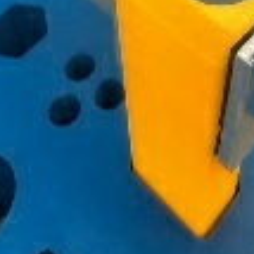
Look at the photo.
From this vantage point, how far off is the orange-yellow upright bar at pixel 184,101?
12.8cm

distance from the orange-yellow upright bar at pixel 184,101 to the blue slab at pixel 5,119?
12.3cm

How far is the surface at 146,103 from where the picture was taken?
14.7cm

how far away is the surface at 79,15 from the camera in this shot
25.0cm

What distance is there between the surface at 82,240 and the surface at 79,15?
12.2cm

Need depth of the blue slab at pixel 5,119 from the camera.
21.5cm

